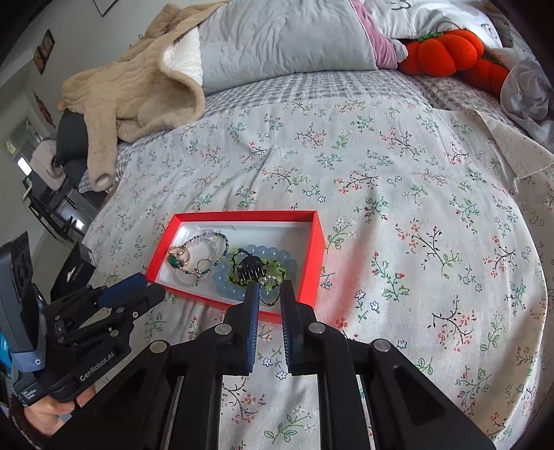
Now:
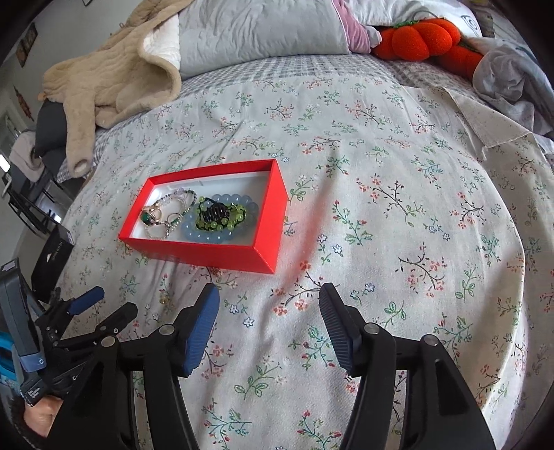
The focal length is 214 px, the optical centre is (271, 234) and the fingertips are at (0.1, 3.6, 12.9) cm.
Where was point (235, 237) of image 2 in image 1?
[272, 296]
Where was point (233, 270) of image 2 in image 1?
[267, 322]
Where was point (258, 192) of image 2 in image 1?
[298, 247]
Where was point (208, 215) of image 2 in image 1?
[244, 273]
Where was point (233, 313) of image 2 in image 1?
[266, 365]
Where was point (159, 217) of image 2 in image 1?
[187, 260]
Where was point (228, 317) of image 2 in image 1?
[261, 369]
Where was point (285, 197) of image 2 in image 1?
[323, 245]
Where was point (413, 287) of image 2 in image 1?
[443, 343]
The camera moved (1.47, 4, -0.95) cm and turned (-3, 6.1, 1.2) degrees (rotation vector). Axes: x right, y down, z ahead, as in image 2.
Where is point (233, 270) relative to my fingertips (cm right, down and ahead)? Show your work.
Same point in image 1: (267, 322)
Lens distortion: too large to triangulate
Depth by eye ≈ 21.1 cm
Right of the camera = (x − centre x) × depth ÷ focal length = (233 − 271) × 21.1 ÷ 214 = -3.7 cm
Down from the camera = (y − centre y) × depth ÷ focal length = (270 − 234) × 21.1 ÷ 214 = 3.5 cm
Offset = (right, down, depth) − fingertips = (-3.7, 3.5, 21.1) − (0.1, 3.6, 12.9) = (-3.8, -0.1, 8.2) cm
Would closing now pinch that exact spot? no
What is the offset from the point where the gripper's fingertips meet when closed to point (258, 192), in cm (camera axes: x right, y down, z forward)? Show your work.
Same point in image 1: (298, 247)
Lens distortion: small
Without the rotation = (298, 247) rotated by (3, -6.1, -1.2) degrees = (275, 235)
Shift in y = 235 − 192 = 43 px
Pixels from centre = 235 − 234 = 1 px
Depth = (focal length × move down − pixels from centre × move ahead) ÷ shift = (214 × 4 − 1 × (-0.95)) ÷ 43 = (856 − (-0.95)) ÷ 43 = 856.95 ÷ 43 = 19.9 cm
Right of the camera = (x − centre x) × depth ÷ focal length = (258 − 271) × 19.9 ÷ 214 = -1.2 cm
Down from the camera = (y − centre y) × depth ÷ focal length = (192 − 234) × 19.9 ÷ 214 = -3.9 cm
Offset = (right, down, depth) − fingertips = (-1.2, -3.9, 19.9) − (0.1, 3.6, 12.9) = (-1.3, -7.5, 7.0) cm
Would closing now pinch that exact spot? no
